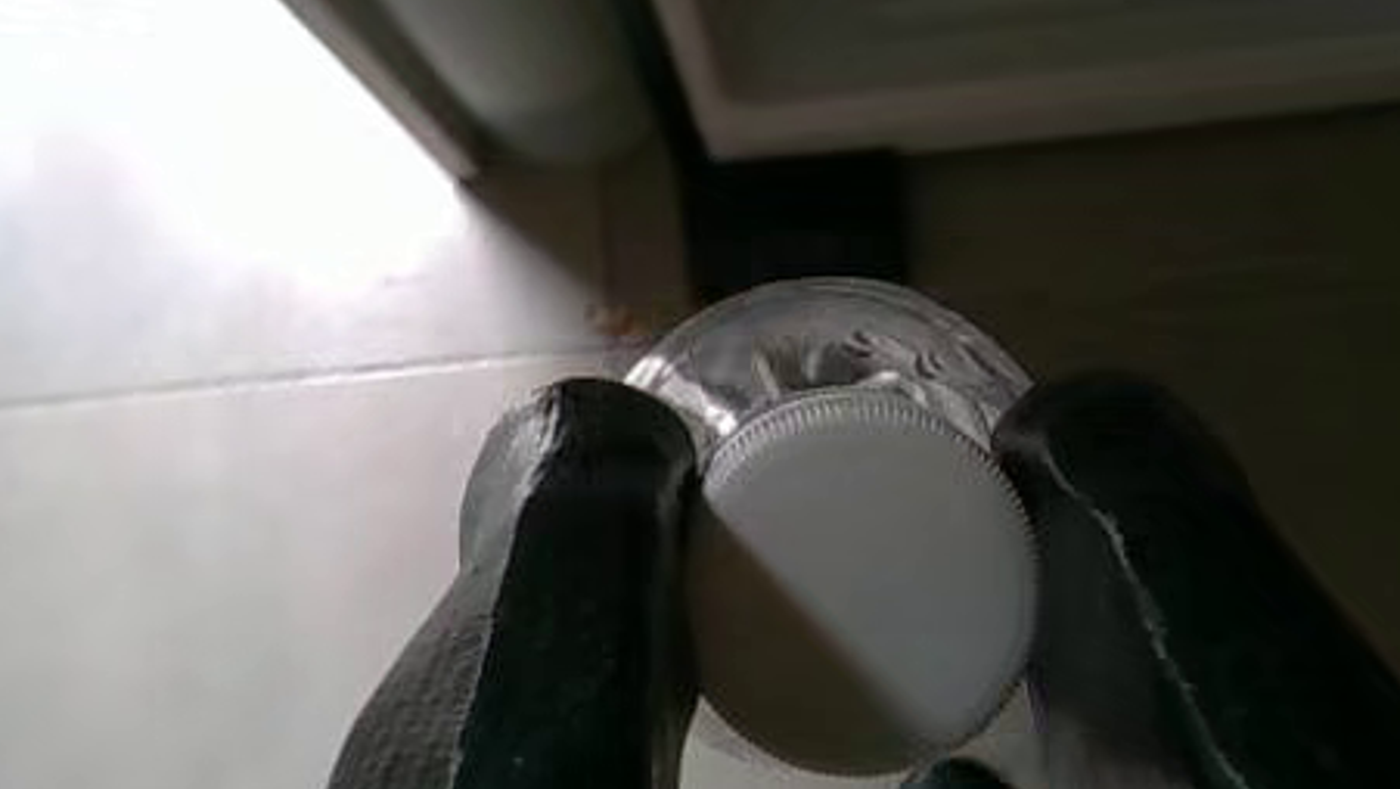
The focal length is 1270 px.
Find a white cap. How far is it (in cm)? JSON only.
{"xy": [864, 538], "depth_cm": 8.8}
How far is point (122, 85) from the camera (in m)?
0.749
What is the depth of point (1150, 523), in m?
0.075
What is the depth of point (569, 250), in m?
0.696
